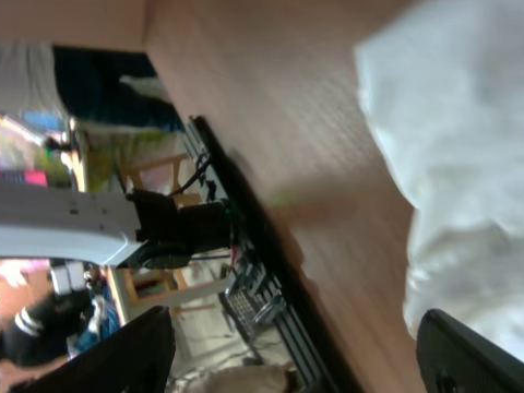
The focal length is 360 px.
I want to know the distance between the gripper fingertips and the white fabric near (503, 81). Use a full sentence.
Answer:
The white fabric near (503, 81) is located 19.8 cm from the end effector's fingertips.
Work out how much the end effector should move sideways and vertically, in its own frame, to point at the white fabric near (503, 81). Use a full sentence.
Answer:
To center the white fabric near (503, 81) on the tool axis, the gripper moves 12.3 cm to the right and 4.6 cm up.
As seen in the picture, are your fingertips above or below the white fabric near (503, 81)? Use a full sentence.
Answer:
The fingertips appear below the white fabric near (503, 81) in the picture.
